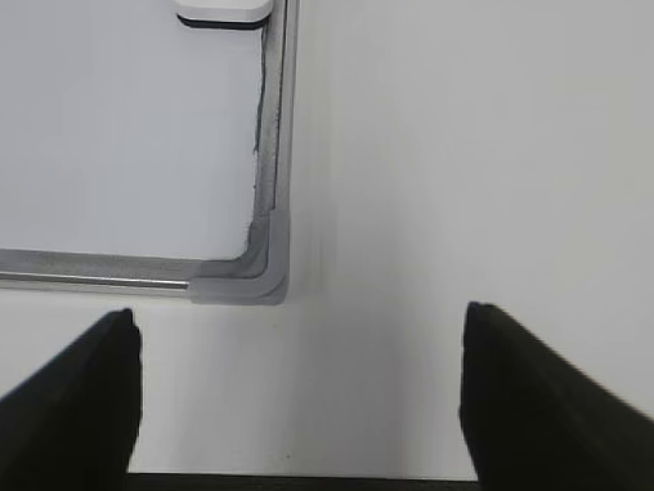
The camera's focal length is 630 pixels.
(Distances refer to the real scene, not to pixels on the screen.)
If I drew a straight line from the spot at pixel (254, 391) to the spot at pixel (312, 239), how long would it be? No need to be exact. about 8 centimeters
I want to know how far the spot at pixel (312, 239) is from the camera. No need to be exact. about 33 centimeters
Calculate the distance from the spot at pixel (301, 443) to the spot at pixel (241, 240). No need to be exact. about 10 centimeters
Estimate how far from the lens the spot at pixel (273, 487) is. No need to be exact. about 29 centimeters
How far away from the viewer does the spot at pixel (228, 351) sit? No need to be exact. about 30 centimeters
what is distance between the spot at pixel (22, 333) and the spot at pixel (228, 351)
No need to be exact. about 10 centimeters
